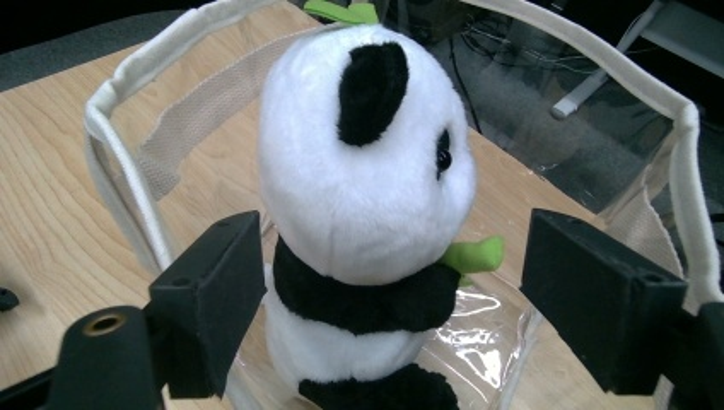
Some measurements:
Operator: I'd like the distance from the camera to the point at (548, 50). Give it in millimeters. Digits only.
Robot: 234
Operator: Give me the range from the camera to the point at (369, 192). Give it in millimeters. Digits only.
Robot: 136
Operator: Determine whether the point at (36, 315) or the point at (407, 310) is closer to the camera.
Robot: point at (407, 310)
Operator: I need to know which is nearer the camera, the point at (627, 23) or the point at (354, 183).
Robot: point at (354, 183)
